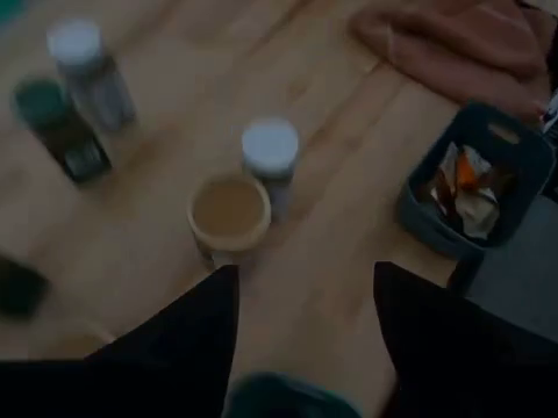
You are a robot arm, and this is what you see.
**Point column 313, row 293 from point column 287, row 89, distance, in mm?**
Roughly 246 mm in a straight line.

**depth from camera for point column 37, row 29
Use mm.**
The depth is 464 mm.

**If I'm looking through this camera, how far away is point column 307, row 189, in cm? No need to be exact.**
40 cm, roughly.

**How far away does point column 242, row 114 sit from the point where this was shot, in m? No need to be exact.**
0.44 m or so.

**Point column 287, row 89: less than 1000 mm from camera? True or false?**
True.

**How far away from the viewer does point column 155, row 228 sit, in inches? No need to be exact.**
Close to 15 in.

